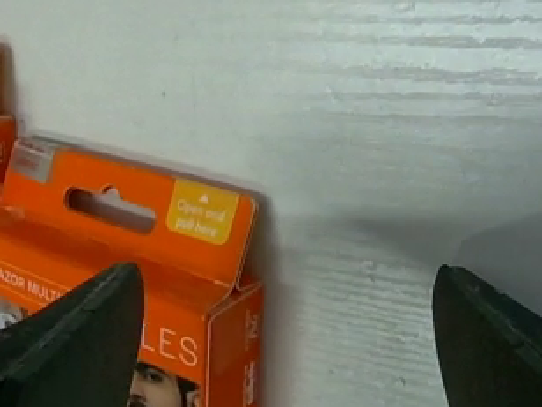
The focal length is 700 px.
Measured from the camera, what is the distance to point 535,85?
0.131 metres

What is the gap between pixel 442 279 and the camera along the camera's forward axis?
13.8 cm

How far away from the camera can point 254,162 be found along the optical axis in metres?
0.174

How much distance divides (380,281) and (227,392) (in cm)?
4.9

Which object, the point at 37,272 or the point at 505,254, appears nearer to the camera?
the point at 505,254

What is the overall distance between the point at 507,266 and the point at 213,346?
69 mm

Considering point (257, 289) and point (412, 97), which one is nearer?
point (412, 97)

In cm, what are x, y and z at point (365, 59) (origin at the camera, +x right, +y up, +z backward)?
(2.1, 3.2, -15.0)

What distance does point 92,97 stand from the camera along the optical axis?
20.3cm

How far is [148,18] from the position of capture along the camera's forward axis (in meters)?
0.185

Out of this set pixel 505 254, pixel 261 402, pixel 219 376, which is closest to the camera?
pixel 505 254

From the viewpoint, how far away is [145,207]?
0.188 metres

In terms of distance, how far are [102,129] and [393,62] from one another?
0.095 m

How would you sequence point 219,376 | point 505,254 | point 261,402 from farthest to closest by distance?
point 261,402, point 219,376, point 505,254

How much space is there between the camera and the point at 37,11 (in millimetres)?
209

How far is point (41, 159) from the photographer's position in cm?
21.1

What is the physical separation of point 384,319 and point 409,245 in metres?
0.020

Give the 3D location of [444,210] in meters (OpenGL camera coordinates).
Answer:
(0.037, -0.001, -0.147)

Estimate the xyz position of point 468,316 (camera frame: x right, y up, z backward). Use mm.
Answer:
(34, -19, -118)

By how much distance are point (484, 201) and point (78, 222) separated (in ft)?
0.379

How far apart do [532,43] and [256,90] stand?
6.7cm

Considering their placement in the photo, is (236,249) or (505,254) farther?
(236,249)

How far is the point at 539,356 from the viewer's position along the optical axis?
0.295 feet
